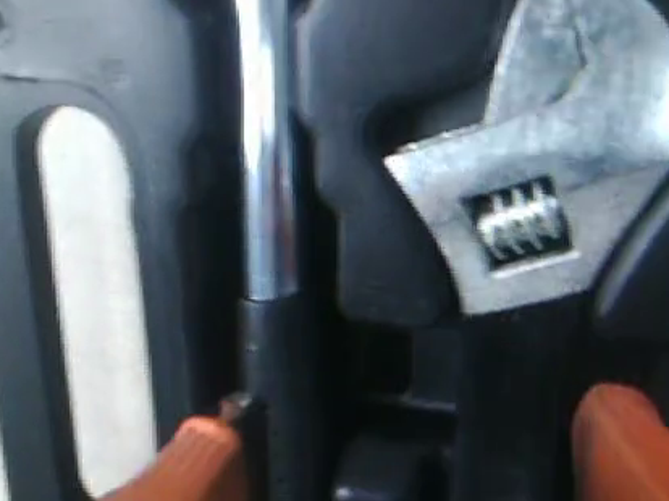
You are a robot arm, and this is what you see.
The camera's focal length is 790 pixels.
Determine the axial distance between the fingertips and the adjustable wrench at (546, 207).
0.020 metres
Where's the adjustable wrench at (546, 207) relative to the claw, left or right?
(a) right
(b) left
(a)
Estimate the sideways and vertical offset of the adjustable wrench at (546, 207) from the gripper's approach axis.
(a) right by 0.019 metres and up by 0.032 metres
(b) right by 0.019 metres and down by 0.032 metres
(a)
